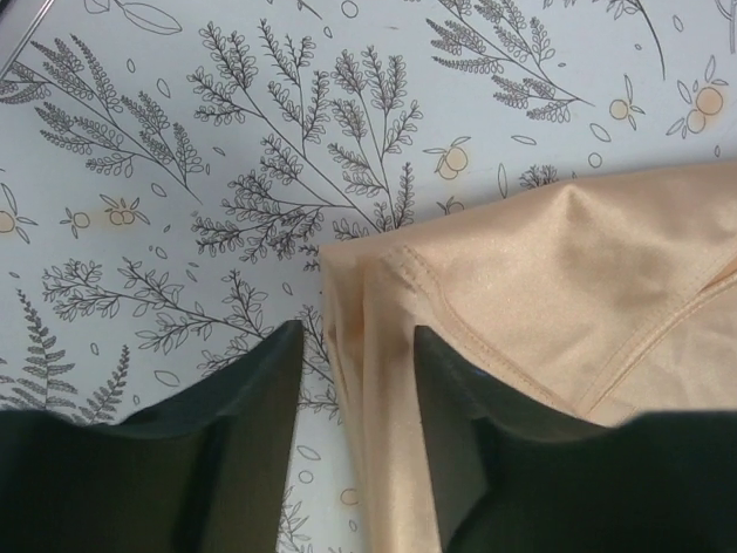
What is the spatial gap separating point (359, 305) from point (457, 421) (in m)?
0.079

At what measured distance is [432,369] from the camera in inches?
4.33

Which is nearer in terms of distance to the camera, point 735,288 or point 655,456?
point 655,456

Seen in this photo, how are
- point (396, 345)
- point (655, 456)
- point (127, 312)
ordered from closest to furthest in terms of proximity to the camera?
point (655, 456) < point (396, 345) < point (127, 312)

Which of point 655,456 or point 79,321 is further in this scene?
point 79,321

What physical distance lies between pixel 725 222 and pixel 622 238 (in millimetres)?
41

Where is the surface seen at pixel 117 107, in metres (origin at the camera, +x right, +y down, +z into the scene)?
(-0.091, -0.062, 0.165)

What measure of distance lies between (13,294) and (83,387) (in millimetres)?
44

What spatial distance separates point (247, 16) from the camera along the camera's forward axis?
0.166 meters

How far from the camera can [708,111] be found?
0.198 m

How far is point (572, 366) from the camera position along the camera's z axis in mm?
204

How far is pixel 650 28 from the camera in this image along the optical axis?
0.189 m

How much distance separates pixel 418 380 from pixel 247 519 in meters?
0.066

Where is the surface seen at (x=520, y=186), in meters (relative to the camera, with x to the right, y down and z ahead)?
(0.063, -0.037, 0.191)

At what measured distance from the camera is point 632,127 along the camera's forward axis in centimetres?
19.4

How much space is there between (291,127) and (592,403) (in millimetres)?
179

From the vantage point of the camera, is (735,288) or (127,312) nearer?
(127,312)

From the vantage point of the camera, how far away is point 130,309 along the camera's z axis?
6.94 inches

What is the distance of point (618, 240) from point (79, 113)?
213mm

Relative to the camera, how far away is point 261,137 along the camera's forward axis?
0.174 metres

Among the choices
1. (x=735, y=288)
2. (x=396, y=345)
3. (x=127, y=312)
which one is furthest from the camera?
(x=735, y=288)

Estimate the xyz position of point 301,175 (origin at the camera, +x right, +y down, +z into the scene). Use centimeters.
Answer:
(-2.6, -3.9, 17.8)

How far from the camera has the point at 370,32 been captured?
0.173m
